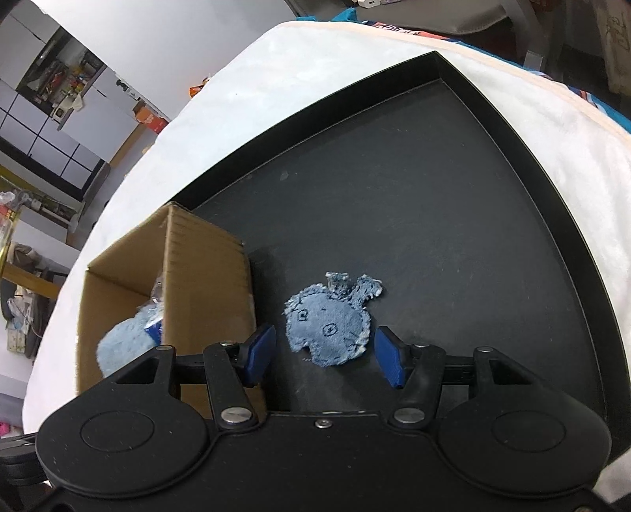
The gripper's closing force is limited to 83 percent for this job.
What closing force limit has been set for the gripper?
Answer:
83 percent
Along the viewing direction, how far away is the point at (182, 236)?
Answer:
17.5 centimetres
is the point at (505, 76) nearer to camera compared to the point at (170, 291)
Answer:
no
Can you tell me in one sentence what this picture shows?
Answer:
A black gripper with blue fingertips is positioned over a blue denim toy lying in a black tray, next to an open cardboard box.
Order the point at (346, 106) and the flat denim whale toy located at (329, 325) by distance to the camera: which is closest?
Answer:
the flat denim whale toy located at (329, 325)
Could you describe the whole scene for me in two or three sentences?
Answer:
A black tray sits on a surface covered with white cloth, holding a frayed blue denim toy and an open cardboard box with something light blue and fluffy inside. A black two-fingered gripper with blue tips reaches in from the bottom of the view. In the background there is a room with a kitchen area, and part of a chair can be seen at the top.
Taking the point at (346, 179) as the reference, how far behind it is the point at (176, 153) in depth?
Answer:
19.7 centimetres
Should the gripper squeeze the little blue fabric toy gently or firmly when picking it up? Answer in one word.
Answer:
Gently
